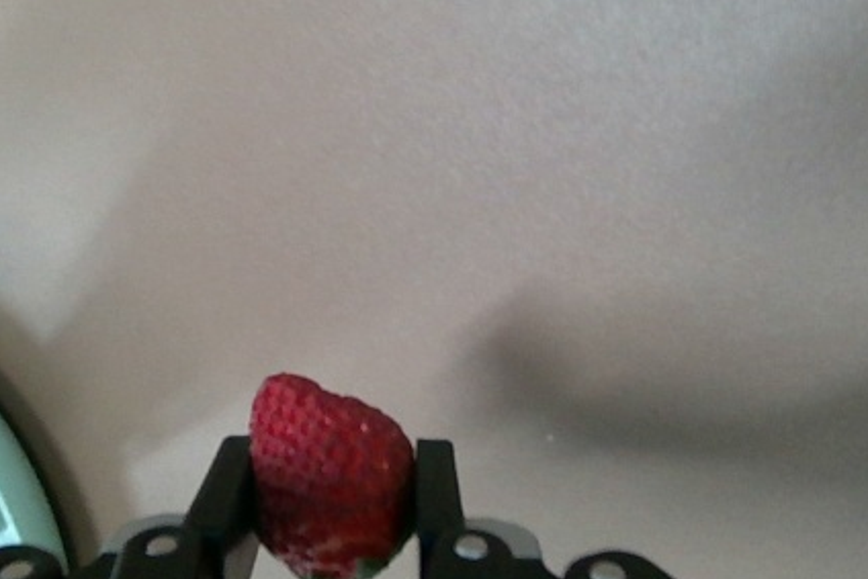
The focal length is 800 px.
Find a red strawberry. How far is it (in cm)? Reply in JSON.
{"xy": [332, 459], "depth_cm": 13.7}
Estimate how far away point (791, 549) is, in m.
0.169
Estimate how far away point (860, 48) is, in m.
0.142
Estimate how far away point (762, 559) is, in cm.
17.3
